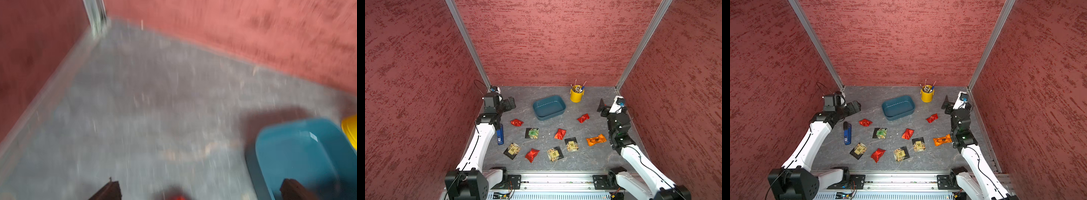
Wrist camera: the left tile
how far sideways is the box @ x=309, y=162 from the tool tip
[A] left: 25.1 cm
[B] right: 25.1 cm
[B] right: 25.1 cm

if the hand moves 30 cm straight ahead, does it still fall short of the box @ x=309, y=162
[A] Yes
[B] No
[B] No

